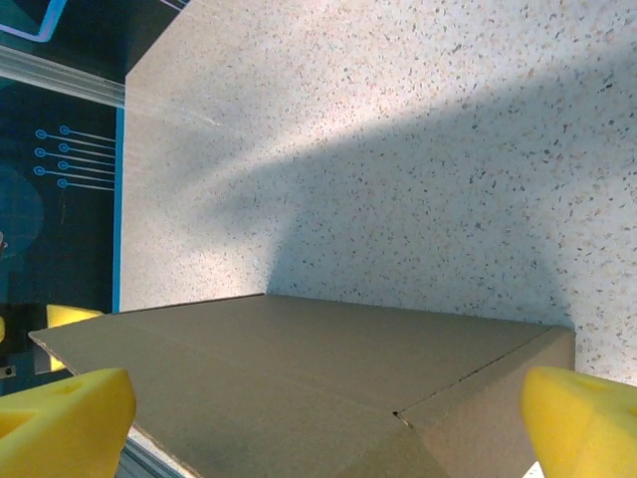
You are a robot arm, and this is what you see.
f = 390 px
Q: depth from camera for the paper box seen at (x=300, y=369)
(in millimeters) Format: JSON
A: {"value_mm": 157}
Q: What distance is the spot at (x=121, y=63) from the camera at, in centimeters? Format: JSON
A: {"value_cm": 76.2}
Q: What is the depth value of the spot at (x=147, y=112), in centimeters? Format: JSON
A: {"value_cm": 70.3}
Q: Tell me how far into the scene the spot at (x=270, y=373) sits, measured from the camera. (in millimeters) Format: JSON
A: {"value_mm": 154}
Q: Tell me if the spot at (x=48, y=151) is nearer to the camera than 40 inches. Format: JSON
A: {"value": true}
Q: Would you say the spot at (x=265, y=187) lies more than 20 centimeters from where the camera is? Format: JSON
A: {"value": true}
